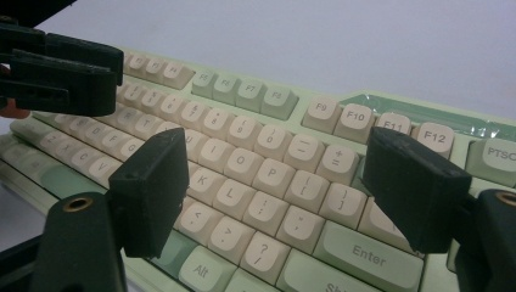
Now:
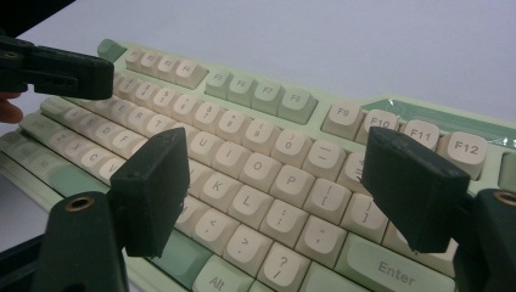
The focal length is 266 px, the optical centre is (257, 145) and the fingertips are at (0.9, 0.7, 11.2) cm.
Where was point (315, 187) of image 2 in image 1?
[295, 179]
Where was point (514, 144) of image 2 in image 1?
[479, 133]
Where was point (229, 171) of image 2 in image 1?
[214, 166]
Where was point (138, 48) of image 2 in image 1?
[126, 51]
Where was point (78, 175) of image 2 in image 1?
[69, 175]
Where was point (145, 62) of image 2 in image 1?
[133, 65]
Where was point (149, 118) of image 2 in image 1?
[137, 118]
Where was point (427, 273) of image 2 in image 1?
[398, 254]
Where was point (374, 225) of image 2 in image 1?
[349, 212]
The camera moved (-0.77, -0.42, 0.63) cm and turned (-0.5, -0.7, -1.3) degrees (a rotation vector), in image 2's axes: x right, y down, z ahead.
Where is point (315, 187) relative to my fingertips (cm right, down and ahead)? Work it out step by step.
Same point in image 1: (295, 179)
Lens distortion: small, but there's too little parallax to triangulate reliably
Depth ~ 12.6 cm
Right of the camera = (x - centre x) * depth / focal length = (315 - 257) * 12.6 / 266 = 2.7 cm
Down from the camera = (y - centre y) * depth / focal length = (187 - 145) * 12.6 / 266 = 2.0 cm
Offset = (right, down, depth) - fingertips = (2.7, 2.0, 12.6) - (0.9, 0.7, 11.2) = (1.8, 1.3, 1.4) cm
Between the fingers? maybe
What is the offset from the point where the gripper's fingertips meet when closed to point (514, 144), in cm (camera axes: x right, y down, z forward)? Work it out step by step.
Same point in image 1: (479, 133)
Lens distortion: small
With the camera's turn undone = (479, 133) rotated by (0.5, 0.7, 1.3) degrees = (485, 136)
Disparity in x = 485 - 514 = -29 px
Pixels from centre = 485 - 257 = 228 px
Depth = (focal length * move right - pixels from centre * move ahead) / disparity = (266 * (-0.77) - 228 * 0.63) / (-29) = (-204.82 - 143.64) / (-29) = -348.46 / (-29) = 12.0 cm
Right of the camera = (x - centre x) * depth / focal length = (514 - 257) * 12.0 / 266 = 11.6 cm
Down from the camera = (y - centre y) * depth / focal length = (144 - 145) * 12.0 / 266 = 0.0 cm
Offset = (right, down, depth) - fingertips = (11.6, 0.0, 12.0) - (0.9, 0.7, 11.2) = (10.7, -0.7, 0.8) cm
Between the fingers? no
